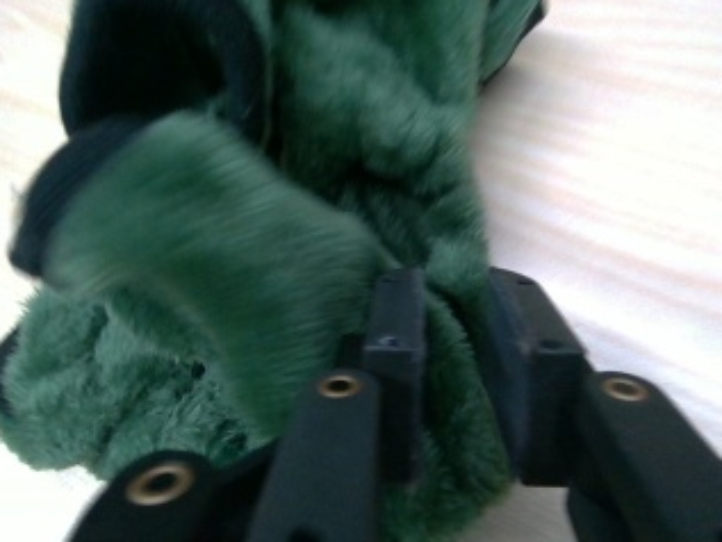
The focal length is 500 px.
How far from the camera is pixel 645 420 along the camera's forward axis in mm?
59

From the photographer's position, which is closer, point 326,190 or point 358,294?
point 358,294

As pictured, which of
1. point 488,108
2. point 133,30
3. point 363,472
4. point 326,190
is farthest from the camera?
point 488,108

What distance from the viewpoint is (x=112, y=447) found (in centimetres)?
10.9

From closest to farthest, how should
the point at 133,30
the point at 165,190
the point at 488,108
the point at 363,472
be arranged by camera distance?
the point at 363,472 → the point at 165,190 → the point at 133,30 → the point at 488,108

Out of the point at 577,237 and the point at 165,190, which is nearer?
the point at 165,190

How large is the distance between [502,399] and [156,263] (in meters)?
0.064

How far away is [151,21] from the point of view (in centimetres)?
10.9

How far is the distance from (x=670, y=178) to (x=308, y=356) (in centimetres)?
13.1

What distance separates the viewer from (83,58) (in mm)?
109

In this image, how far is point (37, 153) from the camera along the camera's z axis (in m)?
0.215

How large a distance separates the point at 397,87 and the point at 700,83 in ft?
0.386

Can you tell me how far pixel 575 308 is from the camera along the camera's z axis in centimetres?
13.8

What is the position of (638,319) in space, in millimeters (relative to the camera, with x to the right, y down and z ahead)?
(78, 14, 133)

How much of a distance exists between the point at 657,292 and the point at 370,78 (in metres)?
0.100

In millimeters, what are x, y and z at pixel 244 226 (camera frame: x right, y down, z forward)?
(-20, -8, 90)

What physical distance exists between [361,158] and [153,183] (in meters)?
0.060

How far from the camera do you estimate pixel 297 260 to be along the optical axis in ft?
0.307

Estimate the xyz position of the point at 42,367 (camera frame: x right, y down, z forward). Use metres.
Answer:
(-0.068, 0.021, 0.111)

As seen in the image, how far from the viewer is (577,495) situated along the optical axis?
0.069m

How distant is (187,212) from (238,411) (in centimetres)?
4.0

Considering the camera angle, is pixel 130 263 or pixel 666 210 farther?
pixel 666 210

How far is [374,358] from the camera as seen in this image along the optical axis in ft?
0.241
